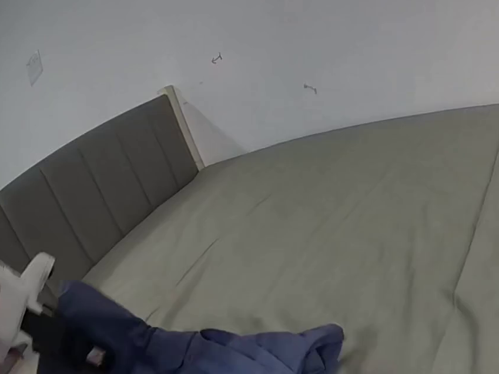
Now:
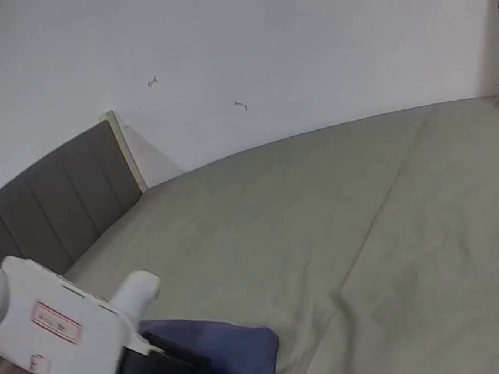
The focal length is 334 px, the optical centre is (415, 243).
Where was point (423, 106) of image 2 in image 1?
out of view
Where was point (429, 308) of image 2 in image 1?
out of view
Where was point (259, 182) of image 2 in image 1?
[334, 167]
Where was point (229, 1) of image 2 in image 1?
out of view
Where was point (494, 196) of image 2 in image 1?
out of view
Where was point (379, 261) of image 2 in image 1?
[491, 261]
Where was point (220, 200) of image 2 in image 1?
[292, 182]
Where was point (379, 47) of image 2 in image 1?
[458, 41]
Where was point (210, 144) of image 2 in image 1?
[274, 126]
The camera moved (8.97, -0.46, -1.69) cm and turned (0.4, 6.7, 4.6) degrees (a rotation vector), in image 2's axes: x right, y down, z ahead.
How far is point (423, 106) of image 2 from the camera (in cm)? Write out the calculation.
Same point in image 1: out of view, so can't triangulate
Depth ≈ 104.5 cm
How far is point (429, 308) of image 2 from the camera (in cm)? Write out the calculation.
Same point in image 1: out of view, so can't triangulate
Depth ≈ 33.8 cm
